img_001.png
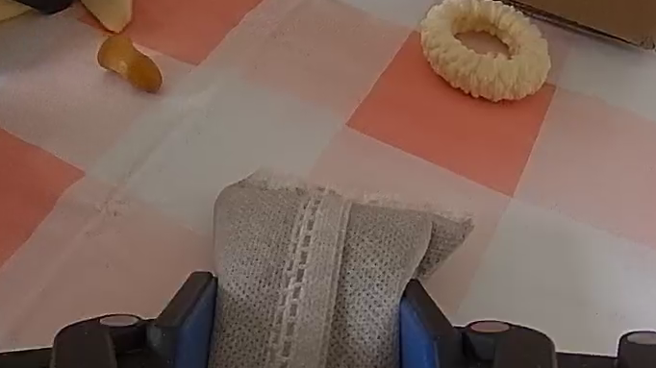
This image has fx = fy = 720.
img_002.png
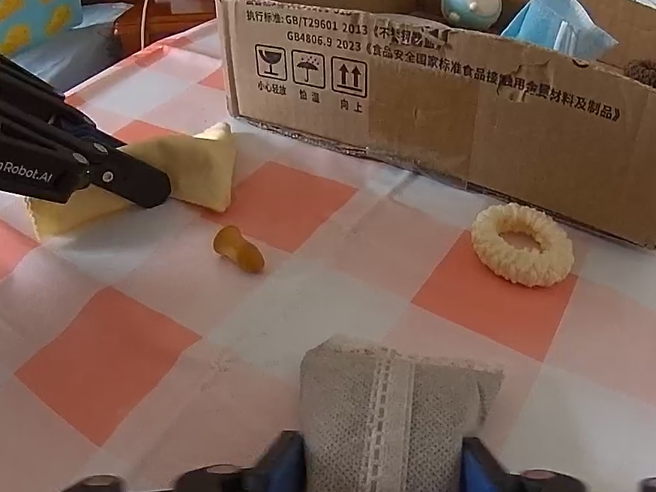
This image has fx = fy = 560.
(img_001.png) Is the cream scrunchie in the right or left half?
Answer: right
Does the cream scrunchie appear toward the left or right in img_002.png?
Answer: right
